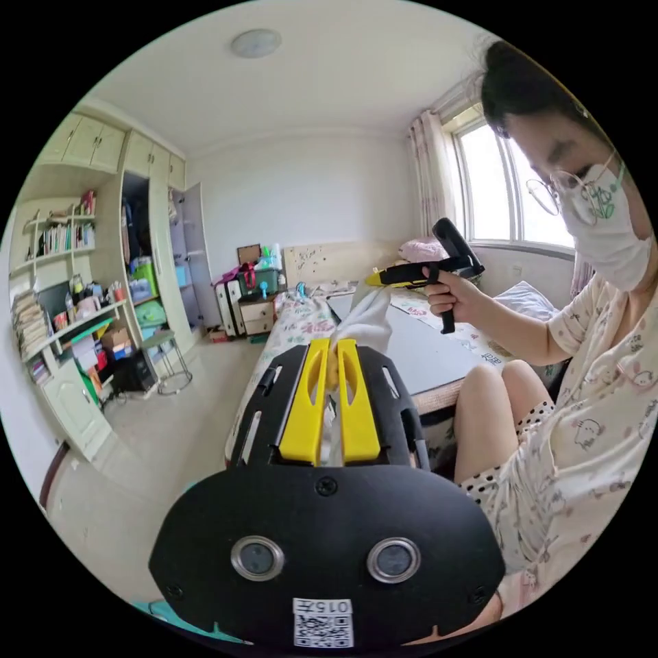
Which is nearer to us in this shot, the point at (231, 297) or the point at (450, 428)?
Answer: the point at (450, 428)
i need the depth for the point at (494, 243)
(Unit: m) No need to be exact.
Answer: around 2.3 m
From where the camera stands, is the point at (355, 214) or the point at (469, 197) closer?
Answer: the point at (469, 197)
delta depth the point at (298, 255) vs the point at (227, 284)? (Unit: m) No need to be exact.
Answer: around 0.6 m
